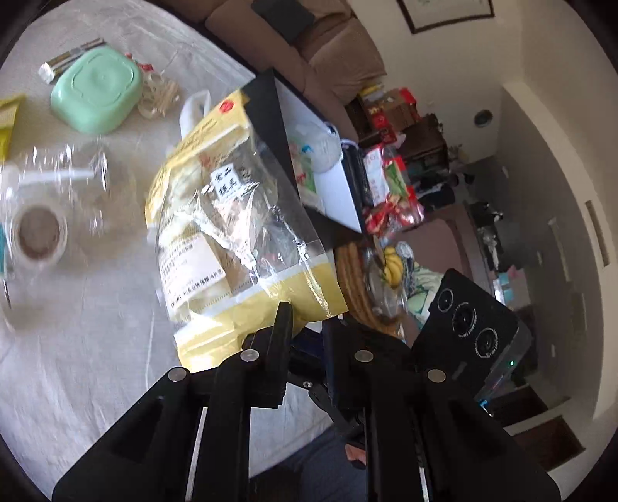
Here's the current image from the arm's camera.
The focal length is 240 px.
Operator: Find which of the point at x=462, y=157 and the point at x=423, y=79 lies farther from the camera.
1: the point at x=462, y=157
2: the point at x=423, y=79
Robot: 1
Operator: Checking: how far is the point at x=443, y=150 from my camera right now?
1: 5.96 m
2: 3.67 m
3: 2.26 m
Robot: 3
Operator: In this picture, how far from the camera is the point at x=259, y=240?
1: 0.18 m
2: 0.08 m
3: 0.12 m
Robot: 3
